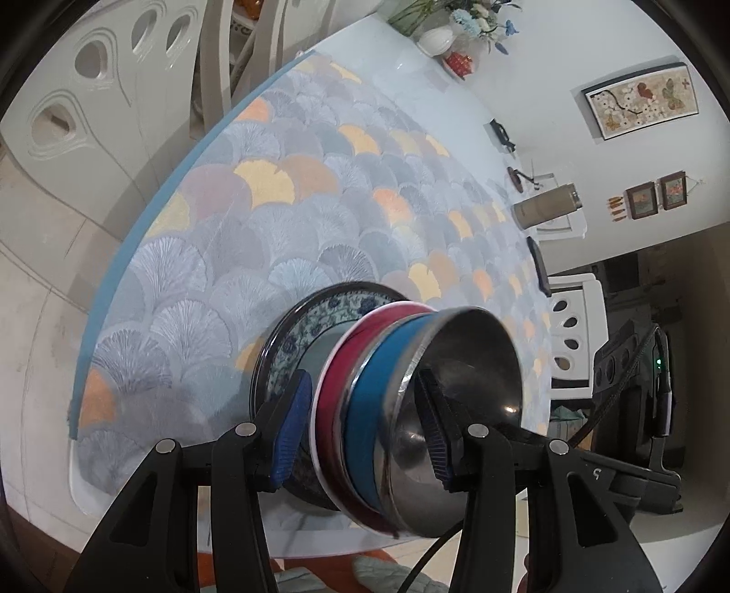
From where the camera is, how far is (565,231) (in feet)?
2.418

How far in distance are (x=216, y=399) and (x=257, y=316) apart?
0.210 ft

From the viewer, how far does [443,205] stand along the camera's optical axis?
0.362m

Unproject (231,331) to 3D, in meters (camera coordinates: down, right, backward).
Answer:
(0.018, -0.086, -0.170)

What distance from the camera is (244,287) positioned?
0.181 meters

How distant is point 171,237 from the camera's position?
151mm

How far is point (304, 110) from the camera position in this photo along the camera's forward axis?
0.241 meters

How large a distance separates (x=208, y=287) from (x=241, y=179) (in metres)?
0.091

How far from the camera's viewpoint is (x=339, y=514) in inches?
7.40

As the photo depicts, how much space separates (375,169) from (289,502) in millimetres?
331

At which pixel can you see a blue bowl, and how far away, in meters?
(369,410), 0.100 meters

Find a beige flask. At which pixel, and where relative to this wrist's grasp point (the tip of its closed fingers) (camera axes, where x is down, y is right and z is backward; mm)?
(542, 205), offset (-272, 433, -407)

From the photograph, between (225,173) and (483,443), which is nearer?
(483,443)

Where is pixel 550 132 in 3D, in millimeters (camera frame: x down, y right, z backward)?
(-714, 784, -801)

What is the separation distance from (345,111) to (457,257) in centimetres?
23.8

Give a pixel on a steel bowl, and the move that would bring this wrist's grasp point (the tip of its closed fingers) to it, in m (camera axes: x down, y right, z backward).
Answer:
(470,365), offset (0.003, 0.068, -0.034)

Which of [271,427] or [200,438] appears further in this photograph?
[200,438]

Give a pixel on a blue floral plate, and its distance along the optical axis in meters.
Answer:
(319, 314), 0.187 meters

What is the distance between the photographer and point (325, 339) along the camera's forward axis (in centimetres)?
18.5

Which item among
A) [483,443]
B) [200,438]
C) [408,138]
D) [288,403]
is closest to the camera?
[483,443]

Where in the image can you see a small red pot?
(458,62)

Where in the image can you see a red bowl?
(337, 388)

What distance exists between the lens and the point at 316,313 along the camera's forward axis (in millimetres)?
184
